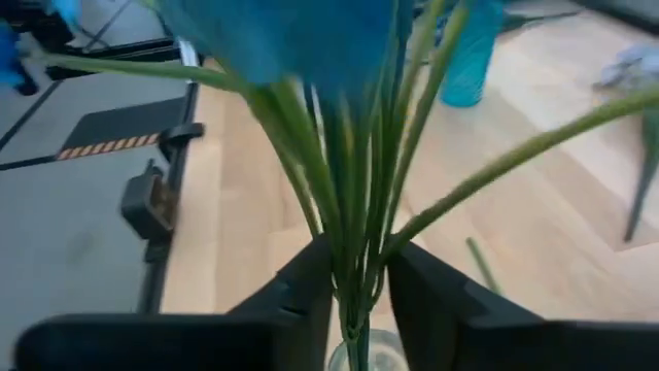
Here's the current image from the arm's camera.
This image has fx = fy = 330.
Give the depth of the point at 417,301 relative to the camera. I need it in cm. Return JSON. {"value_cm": 7.7}
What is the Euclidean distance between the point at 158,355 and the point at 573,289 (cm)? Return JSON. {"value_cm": 30.1}
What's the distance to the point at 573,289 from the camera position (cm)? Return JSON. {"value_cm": 25.0}
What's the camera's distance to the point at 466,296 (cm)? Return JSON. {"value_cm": 6.5}
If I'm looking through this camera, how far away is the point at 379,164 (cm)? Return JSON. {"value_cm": 8.3}
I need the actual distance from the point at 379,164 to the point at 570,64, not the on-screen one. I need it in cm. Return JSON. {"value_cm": 55.5}
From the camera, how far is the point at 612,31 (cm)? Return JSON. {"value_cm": 54.4}
